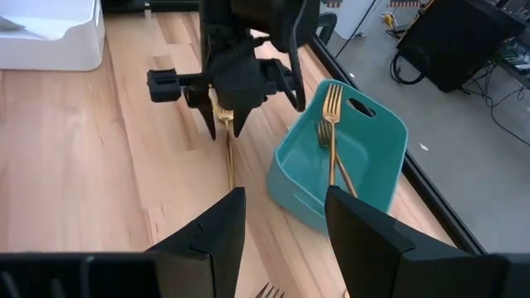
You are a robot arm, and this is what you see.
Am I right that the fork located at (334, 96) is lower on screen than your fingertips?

no

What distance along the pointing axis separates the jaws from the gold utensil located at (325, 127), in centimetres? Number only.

31.2

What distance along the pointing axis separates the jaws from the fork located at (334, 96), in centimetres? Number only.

31.4

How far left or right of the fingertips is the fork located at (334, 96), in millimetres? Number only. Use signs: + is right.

97

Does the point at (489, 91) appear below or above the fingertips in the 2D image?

above

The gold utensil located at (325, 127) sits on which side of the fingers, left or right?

right

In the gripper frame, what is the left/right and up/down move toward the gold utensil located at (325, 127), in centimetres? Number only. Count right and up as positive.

8.6, -5.7

